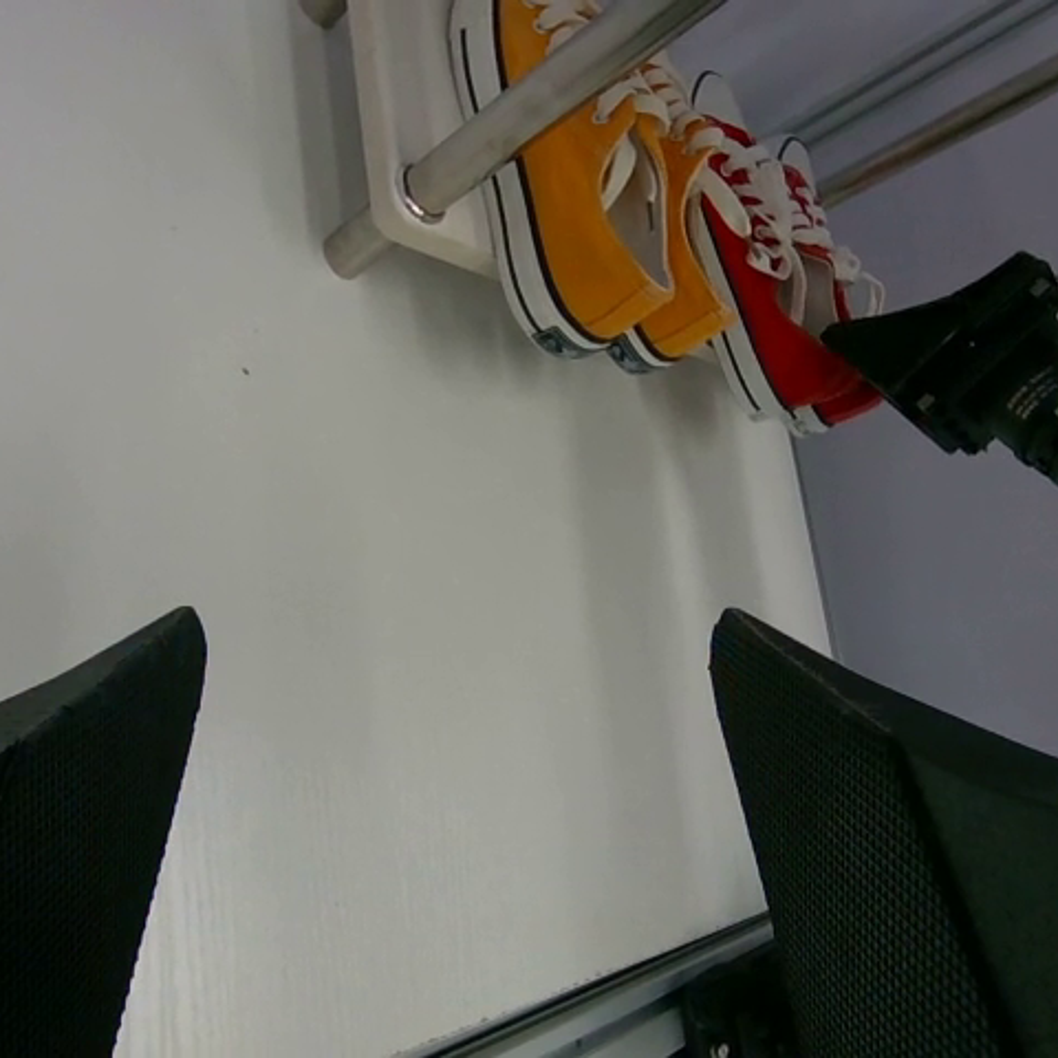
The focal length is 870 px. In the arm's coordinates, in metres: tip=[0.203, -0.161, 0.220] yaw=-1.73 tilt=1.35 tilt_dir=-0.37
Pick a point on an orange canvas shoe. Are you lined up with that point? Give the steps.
Orange canvas shoe: pixel (578, 199)
Going straight down, the gripper lands at: (38, 758)
Gap right in the image ≈ 0.156 m
Gap up in the image ≈ 0.260 m
Image right, in the arm's axes = (cos(yaw), sin(yaw)) = (cos(-1.73), sin(-1.73)) = (-0.159, -0.987)
Image up, in the arm's axes = (-sin(yaw), cos(yaw)) = (0.987, -0.159)
Move = gap right × image right + gap up × image up = 0.156 × (-0.159, -0.987) + 0.260 × (0.987, -0.159) = (0.232, -0.195) m
New position = tip + move = (0.203, -0.161) + (0.232, -0.195) = (0.435, -0.356) m
Length of the move = √(0.232² + (-0.195)²) = 0.303 m
Lined up (within 0.02 m)? 0.303 ≥ 0.02, so no
